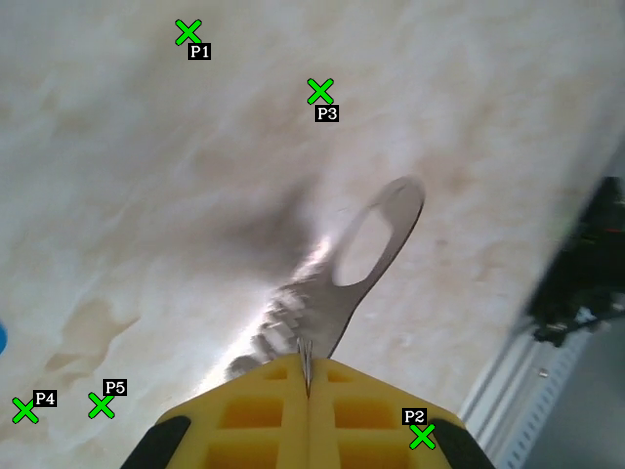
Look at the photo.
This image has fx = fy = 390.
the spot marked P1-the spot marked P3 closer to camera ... The spot marked P1.
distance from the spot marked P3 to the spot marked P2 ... 8.7 inches.
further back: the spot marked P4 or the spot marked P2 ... The spot marked P4.
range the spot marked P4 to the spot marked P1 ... 8.0 inches.
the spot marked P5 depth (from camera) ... 7.6 inches.
